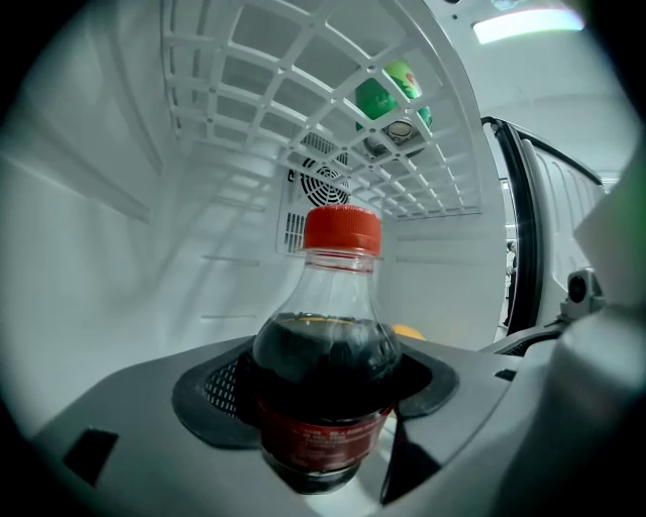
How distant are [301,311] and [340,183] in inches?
6.42

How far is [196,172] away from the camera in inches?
4.33

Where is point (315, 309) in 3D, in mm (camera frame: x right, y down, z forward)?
(-4, 31, 93)

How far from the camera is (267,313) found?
16.4 centimetres

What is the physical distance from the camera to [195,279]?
0.118 meters

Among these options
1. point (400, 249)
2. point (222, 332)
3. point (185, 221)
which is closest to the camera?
point (185, 221)

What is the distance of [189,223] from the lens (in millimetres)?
112

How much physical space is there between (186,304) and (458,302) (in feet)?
1.139

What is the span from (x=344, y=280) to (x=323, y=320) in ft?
0.092

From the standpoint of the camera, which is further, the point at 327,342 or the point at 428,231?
the point at 428,231

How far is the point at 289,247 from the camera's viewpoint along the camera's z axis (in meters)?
0.175

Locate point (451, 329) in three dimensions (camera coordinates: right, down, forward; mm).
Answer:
(205, 110, 186)

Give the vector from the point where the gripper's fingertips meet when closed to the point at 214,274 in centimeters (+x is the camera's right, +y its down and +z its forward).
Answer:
(-11.2, -4.0, 1.9)

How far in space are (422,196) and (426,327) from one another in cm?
21.2

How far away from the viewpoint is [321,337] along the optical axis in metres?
0.082

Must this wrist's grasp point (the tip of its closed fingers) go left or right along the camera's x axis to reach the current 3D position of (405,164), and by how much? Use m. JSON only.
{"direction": "right", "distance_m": 0.071}

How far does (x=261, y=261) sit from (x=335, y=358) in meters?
0.121

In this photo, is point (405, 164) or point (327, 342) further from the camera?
point (405, 164)

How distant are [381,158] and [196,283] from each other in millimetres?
208

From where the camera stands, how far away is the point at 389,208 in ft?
0.816

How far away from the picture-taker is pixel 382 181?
0.531 ft

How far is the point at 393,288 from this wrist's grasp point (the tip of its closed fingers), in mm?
206

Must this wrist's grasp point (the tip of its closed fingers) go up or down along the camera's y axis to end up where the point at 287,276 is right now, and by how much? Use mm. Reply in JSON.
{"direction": "up", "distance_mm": 35}

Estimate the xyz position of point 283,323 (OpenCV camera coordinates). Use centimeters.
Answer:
(-2.5, 4.0, 9.1)

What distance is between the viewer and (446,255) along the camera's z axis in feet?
0.676

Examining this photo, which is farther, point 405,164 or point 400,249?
point 400,249

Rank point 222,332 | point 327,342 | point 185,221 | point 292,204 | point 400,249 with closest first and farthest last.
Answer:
1. point 327,342
2. point 185,221
3. point 222,332
4. point 292,204
5. point 400,249
